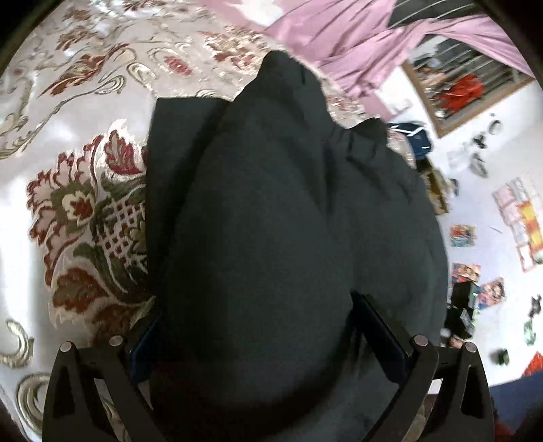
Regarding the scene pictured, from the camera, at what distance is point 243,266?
0.077m

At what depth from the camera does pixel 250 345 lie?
0.069m

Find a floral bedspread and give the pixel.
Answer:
(85, 211)

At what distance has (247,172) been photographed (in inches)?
3.52

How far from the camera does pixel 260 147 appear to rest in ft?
0.321

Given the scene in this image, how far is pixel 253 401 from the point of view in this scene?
0.210ft

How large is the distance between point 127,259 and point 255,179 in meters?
0.074

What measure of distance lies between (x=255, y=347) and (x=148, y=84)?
0.606 feet

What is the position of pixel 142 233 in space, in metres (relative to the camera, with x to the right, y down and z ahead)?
(-0.066, -0.002, 0.097)

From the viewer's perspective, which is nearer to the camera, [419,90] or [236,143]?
[236,143]

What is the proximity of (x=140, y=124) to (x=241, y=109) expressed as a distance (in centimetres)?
6.5

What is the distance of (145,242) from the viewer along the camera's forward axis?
0.096 metres

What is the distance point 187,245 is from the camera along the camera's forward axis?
3.24 inches

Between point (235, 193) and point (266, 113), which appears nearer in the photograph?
point (235, 193)

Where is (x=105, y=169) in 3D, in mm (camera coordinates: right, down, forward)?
(-88, -36, 83)

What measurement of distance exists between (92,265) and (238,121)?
4.18 inches

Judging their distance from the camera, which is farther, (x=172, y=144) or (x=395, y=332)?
(x=172, y=144)

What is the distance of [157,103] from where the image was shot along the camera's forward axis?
11.3 centimetres

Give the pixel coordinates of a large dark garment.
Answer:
(272, 204)
